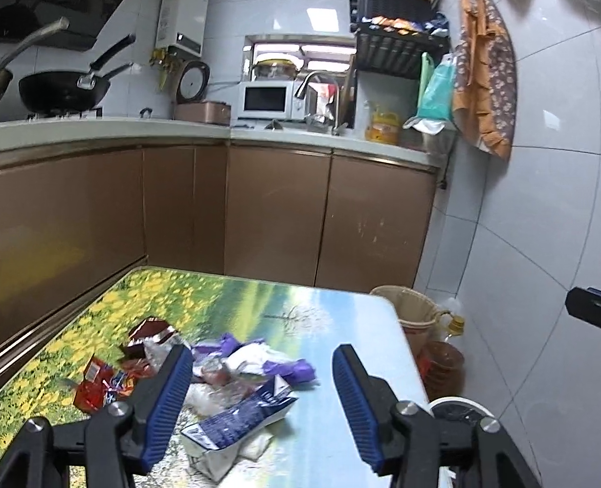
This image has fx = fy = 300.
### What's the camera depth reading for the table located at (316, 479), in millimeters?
235 mm

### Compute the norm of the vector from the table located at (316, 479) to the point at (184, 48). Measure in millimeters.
1884 mm

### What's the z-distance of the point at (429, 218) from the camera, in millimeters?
1212 mm

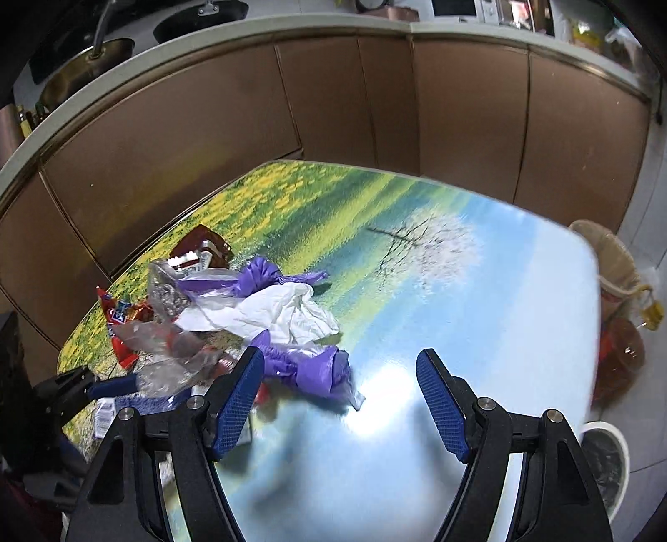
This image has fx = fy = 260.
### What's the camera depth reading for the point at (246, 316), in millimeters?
190 mm

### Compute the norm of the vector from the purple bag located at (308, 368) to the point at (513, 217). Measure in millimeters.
270 mm

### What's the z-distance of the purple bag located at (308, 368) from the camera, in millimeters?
145 mm

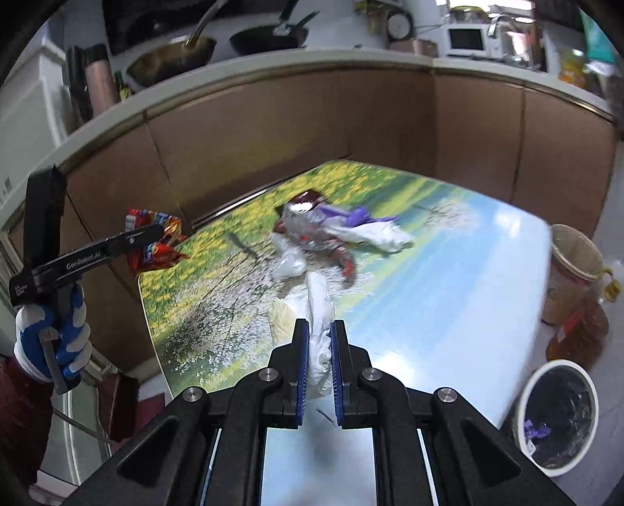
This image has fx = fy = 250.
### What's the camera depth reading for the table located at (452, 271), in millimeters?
277 mm

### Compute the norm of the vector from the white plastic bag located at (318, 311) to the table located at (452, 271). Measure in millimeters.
235 mm

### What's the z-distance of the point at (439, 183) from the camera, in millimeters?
464 mm

